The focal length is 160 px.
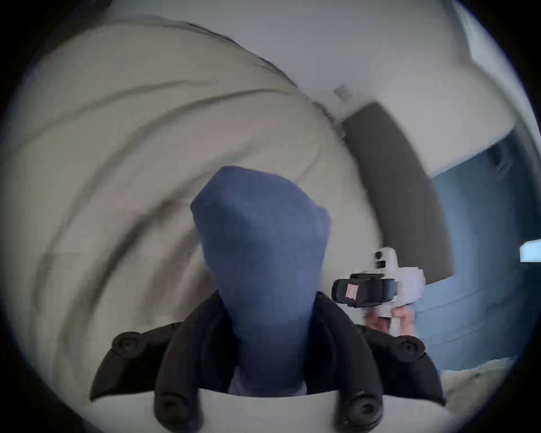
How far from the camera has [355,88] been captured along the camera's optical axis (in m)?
0.902

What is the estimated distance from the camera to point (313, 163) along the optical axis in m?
0.471

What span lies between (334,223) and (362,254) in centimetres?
27.9

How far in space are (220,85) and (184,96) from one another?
131 millimetres

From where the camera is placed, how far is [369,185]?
3.356 ft

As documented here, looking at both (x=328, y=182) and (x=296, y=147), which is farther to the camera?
(x=328, y=182)

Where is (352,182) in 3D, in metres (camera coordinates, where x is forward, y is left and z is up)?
(0.815, -0.459, 0.196)

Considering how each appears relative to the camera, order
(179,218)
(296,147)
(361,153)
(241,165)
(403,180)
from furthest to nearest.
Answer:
1. (361,153)
2. (403,180)
3. (296,147)
4. (241,165)
5. (179,218)

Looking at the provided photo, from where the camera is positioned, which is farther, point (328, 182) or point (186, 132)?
point (328, 182)

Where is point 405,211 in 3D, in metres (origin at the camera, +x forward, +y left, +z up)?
(0.798, -0.869, 0.034)

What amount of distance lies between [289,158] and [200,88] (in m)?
0.261

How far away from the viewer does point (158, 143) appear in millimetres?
158

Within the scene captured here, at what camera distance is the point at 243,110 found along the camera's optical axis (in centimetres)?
30.9

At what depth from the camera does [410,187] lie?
78.7cm

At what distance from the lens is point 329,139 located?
0.796 meters

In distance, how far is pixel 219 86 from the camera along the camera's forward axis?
0.918 feet

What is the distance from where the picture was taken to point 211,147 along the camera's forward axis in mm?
218

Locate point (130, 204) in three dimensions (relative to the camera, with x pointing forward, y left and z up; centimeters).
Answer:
(12.2, 14.3, 1.3)

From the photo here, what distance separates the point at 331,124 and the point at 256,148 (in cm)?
120.4

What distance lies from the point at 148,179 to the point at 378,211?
118.6 centimetres

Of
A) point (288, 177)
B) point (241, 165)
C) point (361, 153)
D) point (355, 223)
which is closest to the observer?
point (241, 165)

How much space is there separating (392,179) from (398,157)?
0.185 meters

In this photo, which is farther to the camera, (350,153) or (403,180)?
(350,153)
